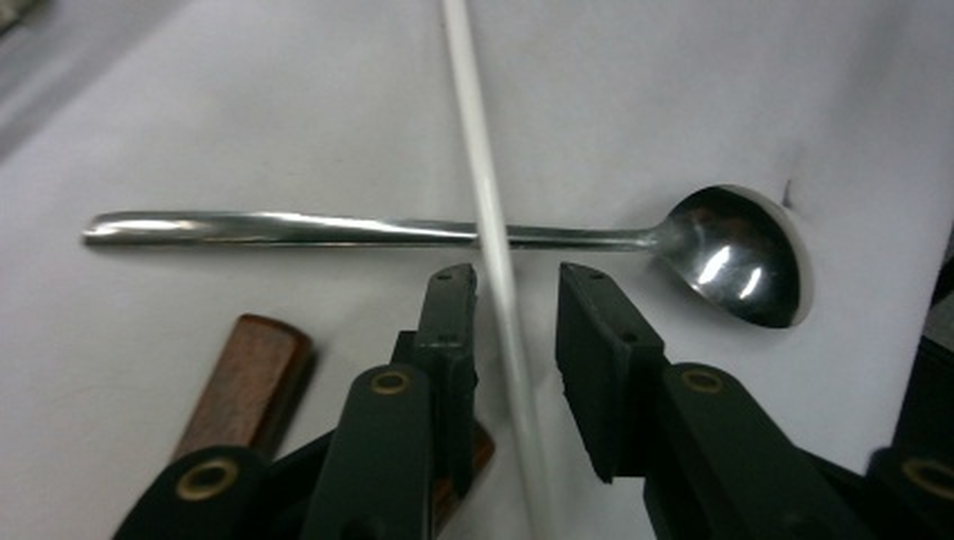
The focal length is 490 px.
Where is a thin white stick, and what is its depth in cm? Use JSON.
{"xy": [491, 228], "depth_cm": 11.5}
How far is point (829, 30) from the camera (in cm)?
15.8
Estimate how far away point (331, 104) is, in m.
0.13
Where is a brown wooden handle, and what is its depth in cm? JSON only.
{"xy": [246, 403], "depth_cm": 9.8}
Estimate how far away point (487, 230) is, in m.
0.11
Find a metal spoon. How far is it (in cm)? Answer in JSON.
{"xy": [727, 241], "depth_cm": 11.8}
